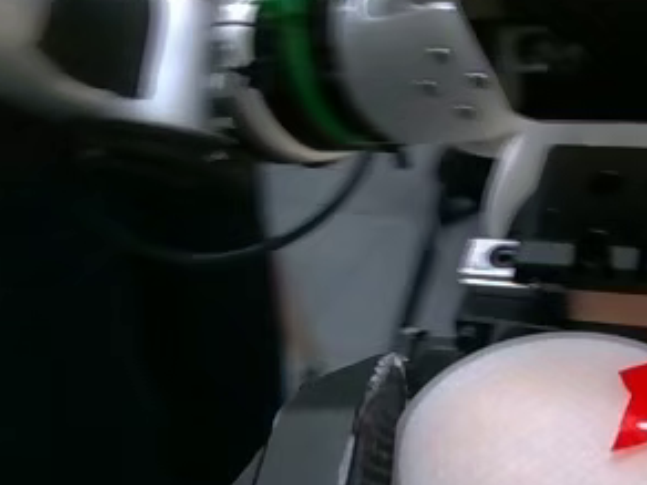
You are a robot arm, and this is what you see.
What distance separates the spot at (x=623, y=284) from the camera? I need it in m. It's 0.12m away.
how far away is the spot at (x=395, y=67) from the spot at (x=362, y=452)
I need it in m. Approximately 0.19m.
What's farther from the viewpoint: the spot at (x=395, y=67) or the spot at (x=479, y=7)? The spot at (x=395, y=67) is the more distant one.
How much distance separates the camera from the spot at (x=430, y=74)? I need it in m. Somewhere near 0.25m.
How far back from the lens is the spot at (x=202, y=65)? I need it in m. 0.30m or so.
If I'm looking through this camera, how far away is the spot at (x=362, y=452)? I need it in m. Roughly 0.08m from the viewpoint.
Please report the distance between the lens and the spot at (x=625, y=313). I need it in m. Looks like 0.12m.
